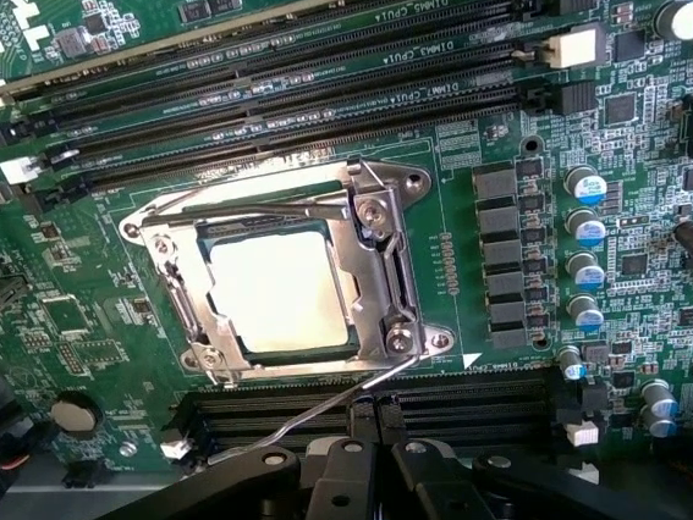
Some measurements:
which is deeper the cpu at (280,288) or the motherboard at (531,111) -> the cpu
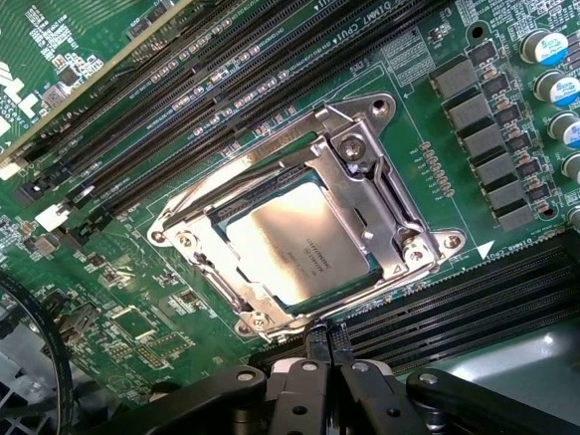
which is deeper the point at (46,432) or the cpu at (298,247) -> the point at (46,432)
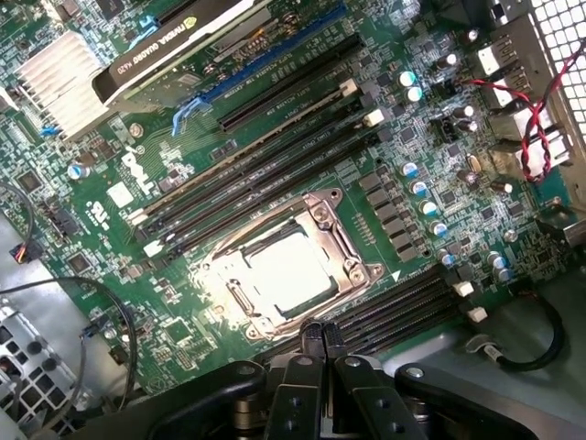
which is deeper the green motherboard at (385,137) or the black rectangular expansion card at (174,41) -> the green motherboard
